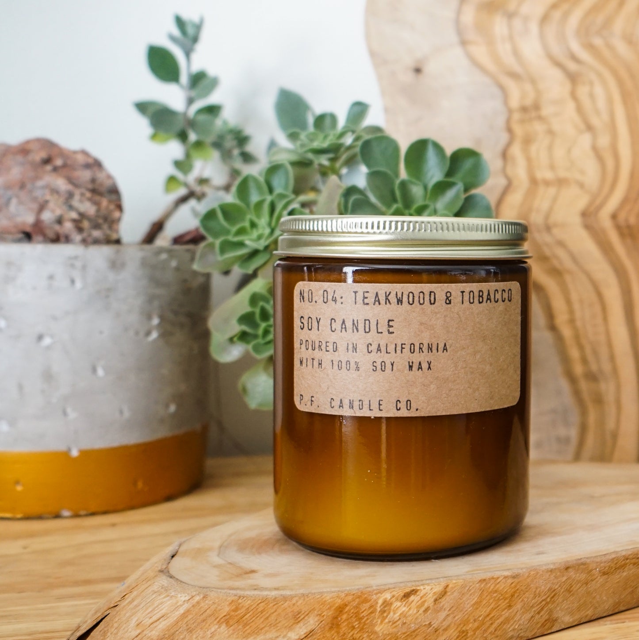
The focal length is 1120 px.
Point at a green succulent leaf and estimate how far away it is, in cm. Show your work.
Position in the image: (235, 308)
Edge pixels: (213, 332), (262, 278)
Size in the image = sqrt((262 - 213)**2 + (332 - 278)**2) = 73 px
Real size ~ 2.6 cm
Depth = focal length * real size / size in the image = 1120 * 2.6 / 73 = 39.9 cm
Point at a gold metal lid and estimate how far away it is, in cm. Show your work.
Position in the image: (402, 238)
Edge pixels: (281, 236), (526, 238)
Size in the image = sqrt((526 - 281)**2 + (238 - 236)**2) = 245 px
Real size ~ 6.9 cm
Depth = focal length * real size / size in the image = 1120 * 6.9 / 245 = 31.5 cm
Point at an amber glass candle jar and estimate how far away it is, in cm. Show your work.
Position in the image: (401, 384)
Edge pixels: (398, 556), (403, 218)
Size in the image = sqrt((403 - 398)**2 + (556 - 218)**2) = 338 px
Real size ~ 9.5 cm
Depth = focal length * real size / size in the image = 1120 * 9.5 / 338 = 31.5 cm
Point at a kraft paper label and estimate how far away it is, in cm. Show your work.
Position in the image: (407, 347)
Edge pixels: (295, 349), (520, 345)
Size in the image = sqrt((520 - 295)**2 + (349 - 345)**2) = 225 px
Real size ~ 6.3 cm
Depth = focal length * real size / size in the image = 1120 * 6.3 / 225 = 31.4 cm
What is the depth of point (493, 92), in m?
0.447
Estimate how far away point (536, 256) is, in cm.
44.5
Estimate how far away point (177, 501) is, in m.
0.423
